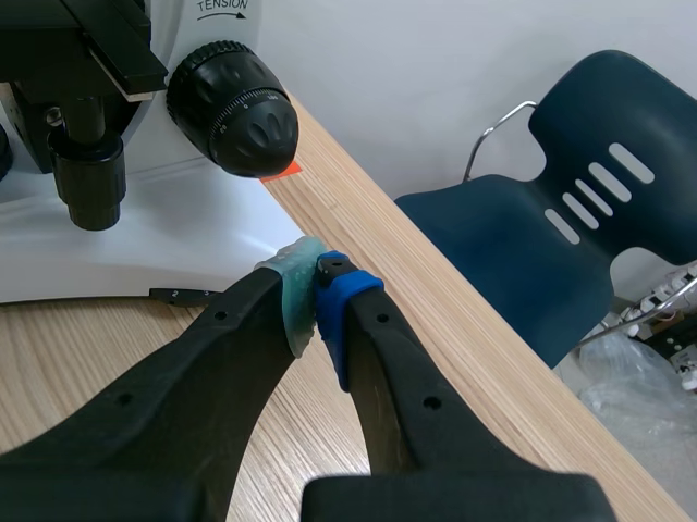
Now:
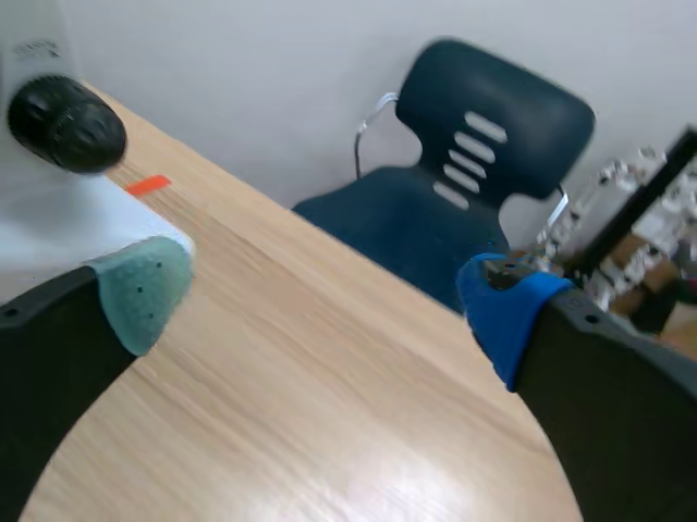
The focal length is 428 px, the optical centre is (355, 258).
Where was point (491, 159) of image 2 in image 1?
[626, 199]
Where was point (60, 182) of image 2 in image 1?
[199, 167]
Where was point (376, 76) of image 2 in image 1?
[517, 77]
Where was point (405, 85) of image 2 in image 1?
[549, 96]
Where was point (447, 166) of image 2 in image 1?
[567, 195]
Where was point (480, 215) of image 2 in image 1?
[590, 256]
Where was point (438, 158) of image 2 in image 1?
[561, 183]
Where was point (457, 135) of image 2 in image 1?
[593, 165]
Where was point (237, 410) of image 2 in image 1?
hidden
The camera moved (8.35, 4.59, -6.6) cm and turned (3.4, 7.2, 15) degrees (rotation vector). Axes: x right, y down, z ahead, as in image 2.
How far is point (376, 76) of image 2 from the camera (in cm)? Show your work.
Same point in image 1: (517, 77)
Lens distortion: small
With the camera's turn undone = (517, 77) rotated by (-3.4, -7.2, -15) degrees = (410, 84)
Parallax in x = 410 - 376 = 34 px
Pixels from centre = 410 - 355 = 55 px
Depth = (focal length · move right - pixels from centre · move ahead) / parallax = (428 · 8.35 - 55 · (-6.6)) / 34 = (3573.8 - (-363)) / 34 = 3936.8 / 34 = 115.8 cm
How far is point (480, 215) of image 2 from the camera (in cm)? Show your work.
Same point in image 1: (590, 256)
Lens distortion: small
With the camera's turn undone = (590, 256) rotated by (-3.4, -7.2, -15) degrees = (520, 230)
Parallax in x = 520 - 480 = 40 px
Pixels from centre = 520 - 355 = 165 px
Depth = (focal length · move right - pixels from centre · move ahead) / parallax = (428 · 8.35 - 165 · (-6.6)) / 40 = (3573.8 - (-1089)) / 40 = 4662.8 / 40 = 116.6 cm
